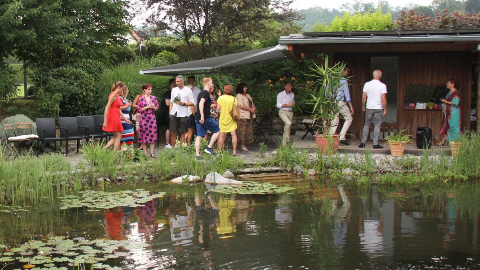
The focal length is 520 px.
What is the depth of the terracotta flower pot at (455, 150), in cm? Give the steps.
Opposite edges: (454, 141), (454, 158)
Real size ≈ 30.7 cm
Size in pixels = 158 - 141 = 17 px
Distance from the camera = focal length * real size / size in pixels = 520 * 30.7 / 17 = 939.1 cm
